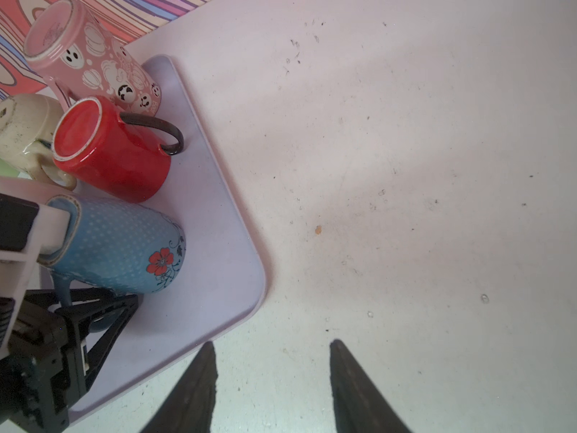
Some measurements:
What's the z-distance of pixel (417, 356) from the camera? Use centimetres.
about 18.3 cm

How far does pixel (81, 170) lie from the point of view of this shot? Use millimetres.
about 219 mm

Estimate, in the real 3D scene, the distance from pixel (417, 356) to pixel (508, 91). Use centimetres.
about 21.7 cm

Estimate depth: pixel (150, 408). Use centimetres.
about 21.6 cm

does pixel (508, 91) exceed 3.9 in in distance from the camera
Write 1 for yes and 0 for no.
1

